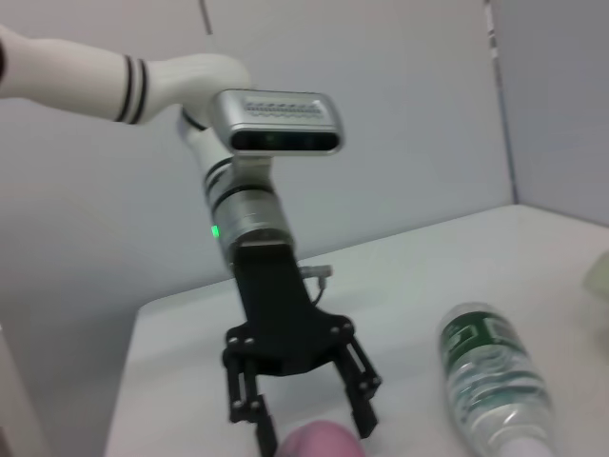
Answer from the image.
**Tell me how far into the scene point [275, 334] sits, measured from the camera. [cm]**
38 centimetres

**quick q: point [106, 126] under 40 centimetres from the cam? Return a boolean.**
False

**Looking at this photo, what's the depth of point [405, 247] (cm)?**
81 centimetres

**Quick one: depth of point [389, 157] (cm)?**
85 centimetres

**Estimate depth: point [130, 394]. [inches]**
22 inches

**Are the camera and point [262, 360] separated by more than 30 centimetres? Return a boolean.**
True

